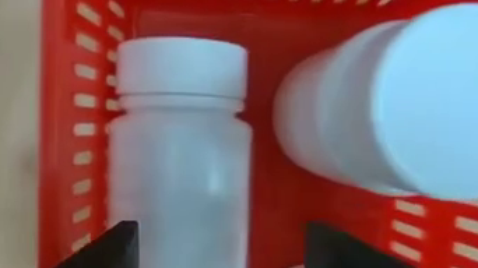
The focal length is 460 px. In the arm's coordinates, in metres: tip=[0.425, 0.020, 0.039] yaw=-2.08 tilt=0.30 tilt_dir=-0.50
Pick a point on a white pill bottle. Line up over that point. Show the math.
White pill bottle: pixel (180, 184)
Spot straight below the gripper: (229, 234)
Offset right in the picture ≈ -0.013 m
Offset up in the picture ≈ 0.012 m
Picture right, in the arm's axes = (cos(yaw), sin(yaw)) = (cos(-2.08), sin(-2.08)) = (-0.487, -0.873)
Picture up, in the arm's axes = (-sin(yaw), cos(yaw)) = (0.873, -0.487)
Move = offset right * picture right + offset up * picture up = -0.013 * (-0.487, -0.873) + 0.012 * (0.873, -0.487) = (0.017, 0.006) m
Target = tip + move = (0.425, 0.020) + (0.017, 0.006) = (0.442, 0.026) m
Length of the move = sqrt(0.017^2 + 0.006^2) = 0.018 m
Already lined up (within 0.02 m)? 0.018 < 0.02, so yes
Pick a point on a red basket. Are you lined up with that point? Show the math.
Red basket: pixel (70, 85)
Spot straight below the gripper: (229, 234)
Offset right in the picture ≈ -0.037 m
Offset up in the picture ≈ 0.037 m
Picture right, in the arm's axes = (cos(yaw), sin(yaw)) = (cos(-2.08), sin(-2.08)) = (-0.487, -0.873)
Picture up, in the arm's axes = (-sin(yaw), cos(yaw)) = (0.873, -0.487)
Move = offset right * picture right + offset up * picture up = -0.037 * (-0.487, -0.873) + 0.037 * (0.873, -0.487) = (0.050, 0.014) m
Target = tip + move = (0.425, 0.020) + (0.050, 0.014) = (0.475, 0.034) m
Length of the move = sqrt(0.050^2 + 0.014^2) = 0.052 m
Lined up (within 0.02 m)? 0.052 >= 0.02, so no
